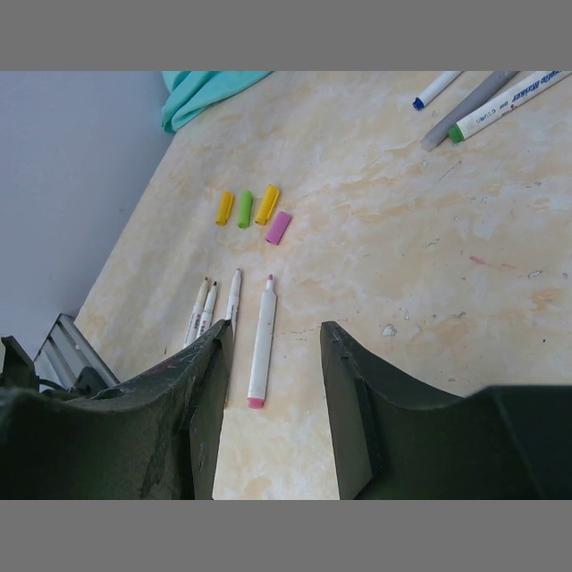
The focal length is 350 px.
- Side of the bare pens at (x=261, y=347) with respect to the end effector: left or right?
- left
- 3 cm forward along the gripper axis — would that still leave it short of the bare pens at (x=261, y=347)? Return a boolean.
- true
